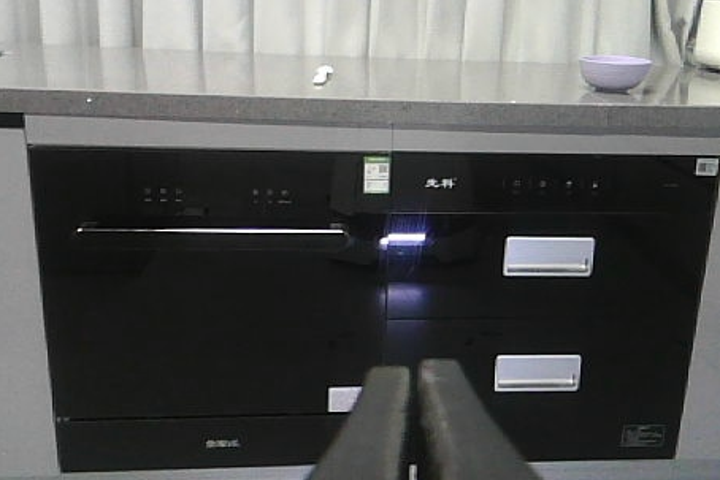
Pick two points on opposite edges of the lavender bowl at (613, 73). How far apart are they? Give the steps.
Actual size: about 11.1 cm
Endpoints: (582, 73), (646, 73)
Apparent size = 646 - 582 = 64 px
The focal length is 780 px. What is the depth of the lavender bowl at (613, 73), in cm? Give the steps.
Distance = focal length * actual size / apparent size = 780 * 11.1 / 64 = 135.3 cm
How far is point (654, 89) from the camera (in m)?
1.527
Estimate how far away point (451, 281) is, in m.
1.408
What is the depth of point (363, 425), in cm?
10.0
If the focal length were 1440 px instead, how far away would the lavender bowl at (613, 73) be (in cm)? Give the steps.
Distance = focal length * actual size / apparent size = 1440 * 11.1 / 64 = 249.8 cm
